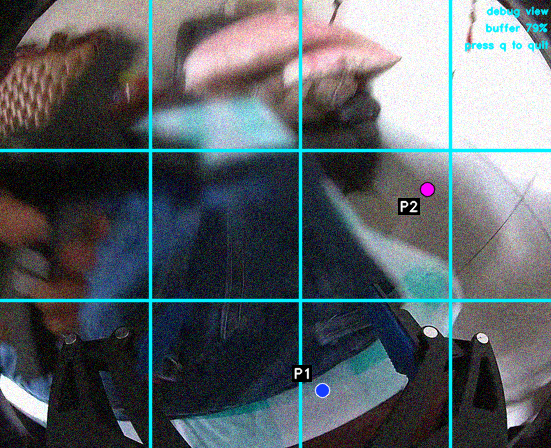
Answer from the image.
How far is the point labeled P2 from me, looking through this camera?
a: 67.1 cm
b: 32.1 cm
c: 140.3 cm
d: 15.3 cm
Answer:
a
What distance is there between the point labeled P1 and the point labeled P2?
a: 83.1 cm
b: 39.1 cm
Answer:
a
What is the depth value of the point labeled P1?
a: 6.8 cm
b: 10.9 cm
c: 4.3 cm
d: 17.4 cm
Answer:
b
